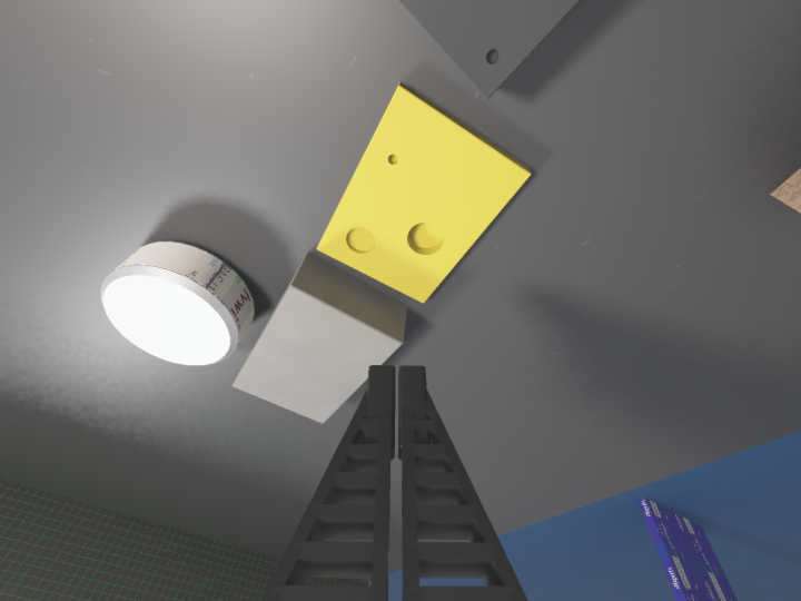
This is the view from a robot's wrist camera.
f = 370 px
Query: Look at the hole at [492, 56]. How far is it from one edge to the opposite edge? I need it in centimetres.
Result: 0.4cm.
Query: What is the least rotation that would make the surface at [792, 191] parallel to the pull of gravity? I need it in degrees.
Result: 0°.
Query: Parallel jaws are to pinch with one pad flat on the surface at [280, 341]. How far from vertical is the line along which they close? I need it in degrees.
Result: 0°.
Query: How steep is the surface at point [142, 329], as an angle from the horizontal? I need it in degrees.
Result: 0°.
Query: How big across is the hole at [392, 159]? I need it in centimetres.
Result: 0.5cm.
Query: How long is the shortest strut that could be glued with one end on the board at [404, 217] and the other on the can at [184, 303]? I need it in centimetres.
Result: 6.2cm.
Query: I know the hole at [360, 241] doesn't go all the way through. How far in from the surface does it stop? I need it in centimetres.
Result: 0.3cm.
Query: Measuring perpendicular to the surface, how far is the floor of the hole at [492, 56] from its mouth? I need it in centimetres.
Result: 0.3cm.
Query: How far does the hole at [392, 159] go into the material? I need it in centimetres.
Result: 0.4cm.
